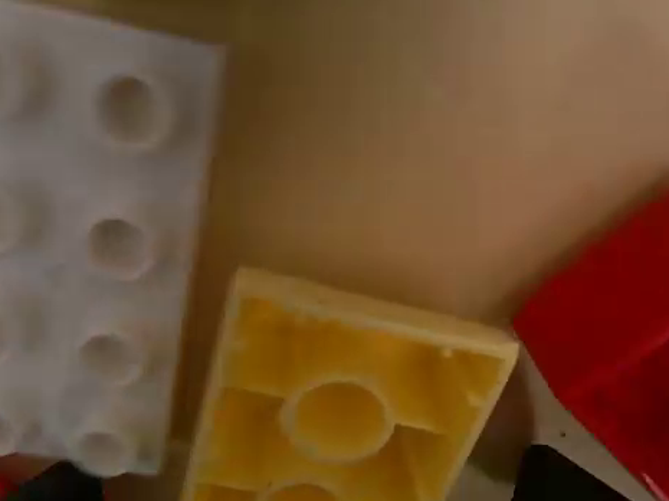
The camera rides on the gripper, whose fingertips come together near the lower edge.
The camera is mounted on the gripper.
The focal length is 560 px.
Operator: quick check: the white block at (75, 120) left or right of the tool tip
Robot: left
